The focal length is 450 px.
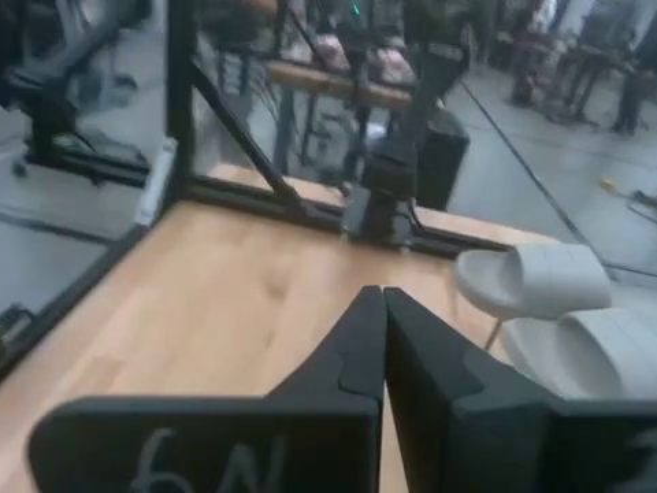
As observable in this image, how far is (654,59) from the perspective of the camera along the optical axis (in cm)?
445.7

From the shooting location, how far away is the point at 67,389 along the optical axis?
1.435 feet

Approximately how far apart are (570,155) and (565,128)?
1004 mm

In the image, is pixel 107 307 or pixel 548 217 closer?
pixel 107 307

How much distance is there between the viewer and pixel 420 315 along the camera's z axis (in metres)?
0.09

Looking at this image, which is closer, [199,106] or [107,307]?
[107,307]

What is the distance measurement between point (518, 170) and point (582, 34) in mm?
2050

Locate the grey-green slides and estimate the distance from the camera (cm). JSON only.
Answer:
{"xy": [557, 280], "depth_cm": 38.2}

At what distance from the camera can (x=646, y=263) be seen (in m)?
2.69

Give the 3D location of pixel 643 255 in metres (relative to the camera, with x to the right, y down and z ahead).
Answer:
(2.040, 0.057, 2.790)

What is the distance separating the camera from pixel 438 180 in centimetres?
250.2

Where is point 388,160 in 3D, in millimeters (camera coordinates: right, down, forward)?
(97, -139, 712)

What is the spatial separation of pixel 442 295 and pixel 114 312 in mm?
463

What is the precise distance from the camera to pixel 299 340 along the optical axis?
55.0cm

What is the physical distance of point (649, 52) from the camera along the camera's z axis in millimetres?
4438

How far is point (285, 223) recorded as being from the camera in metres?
0.79

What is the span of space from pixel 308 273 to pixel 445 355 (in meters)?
0.60

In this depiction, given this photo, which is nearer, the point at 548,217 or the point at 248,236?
the point at 248,236
